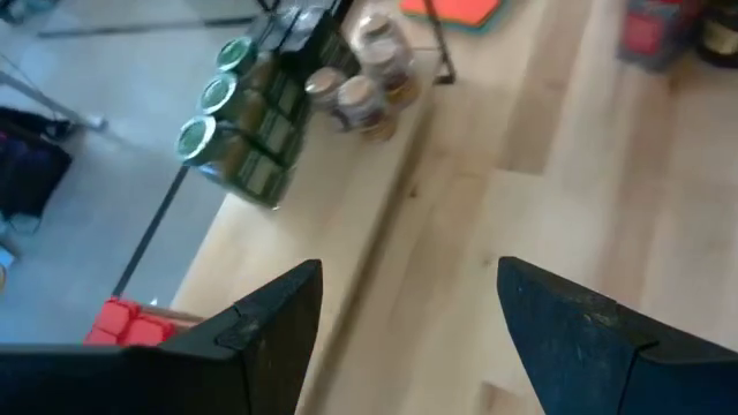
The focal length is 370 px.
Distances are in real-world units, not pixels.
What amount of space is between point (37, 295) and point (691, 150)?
2.829m

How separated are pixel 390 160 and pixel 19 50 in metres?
5.082

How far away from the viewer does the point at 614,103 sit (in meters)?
0.332

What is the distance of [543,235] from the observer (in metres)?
0.313

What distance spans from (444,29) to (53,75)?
4.124 meters

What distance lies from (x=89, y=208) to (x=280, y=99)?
243.7cm

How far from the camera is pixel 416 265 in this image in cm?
35.0

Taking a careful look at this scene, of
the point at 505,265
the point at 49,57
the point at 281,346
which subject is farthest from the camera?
the point at 49,57

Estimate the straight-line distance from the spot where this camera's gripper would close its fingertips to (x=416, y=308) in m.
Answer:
0.237

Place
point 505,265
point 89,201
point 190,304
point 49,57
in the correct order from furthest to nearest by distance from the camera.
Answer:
point 49,57 → point 89,201 → point 190,304 → point 505,265

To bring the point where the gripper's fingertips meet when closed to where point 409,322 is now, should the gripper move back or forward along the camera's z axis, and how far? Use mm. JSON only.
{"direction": "forward", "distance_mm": 222}

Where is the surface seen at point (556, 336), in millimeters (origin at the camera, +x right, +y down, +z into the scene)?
(39, 26, 77)

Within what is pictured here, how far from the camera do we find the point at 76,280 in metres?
1.978

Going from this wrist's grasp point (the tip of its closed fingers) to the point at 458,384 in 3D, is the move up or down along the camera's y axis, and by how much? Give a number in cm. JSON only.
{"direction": "down", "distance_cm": 11.9}

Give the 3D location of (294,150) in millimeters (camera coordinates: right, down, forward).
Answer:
(-81, -63, 392)

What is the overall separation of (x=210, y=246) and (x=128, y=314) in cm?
11.6

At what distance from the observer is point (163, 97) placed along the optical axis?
7.706 ft

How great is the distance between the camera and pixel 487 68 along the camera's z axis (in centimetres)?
40.4

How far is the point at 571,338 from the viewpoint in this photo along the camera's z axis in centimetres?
7.2

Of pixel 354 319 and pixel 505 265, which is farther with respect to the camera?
pixel 354 319

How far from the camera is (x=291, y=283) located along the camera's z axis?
88 mm

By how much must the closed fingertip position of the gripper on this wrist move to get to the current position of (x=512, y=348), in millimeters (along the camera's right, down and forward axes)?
(100, 89, 181)

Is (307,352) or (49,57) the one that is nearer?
(307,352)

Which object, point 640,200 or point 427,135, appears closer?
point 640,200

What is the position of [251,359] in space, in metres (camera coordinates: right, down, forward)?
(-0.020, 0.025, 0.062)

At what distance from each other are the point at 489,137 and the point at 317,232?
193mm

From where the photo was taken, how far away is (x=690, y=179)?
0.285 meters
